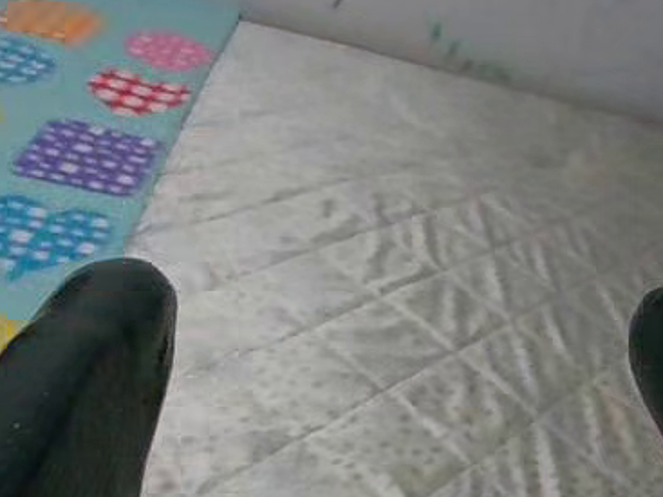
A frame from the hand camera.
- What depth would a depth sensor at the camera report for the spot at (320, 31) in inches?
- 51.1 in.
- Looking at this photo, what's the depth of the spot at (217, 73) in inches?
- 41.4 in.
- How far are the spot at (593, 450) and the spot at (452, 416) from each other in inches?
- 4.9 in.
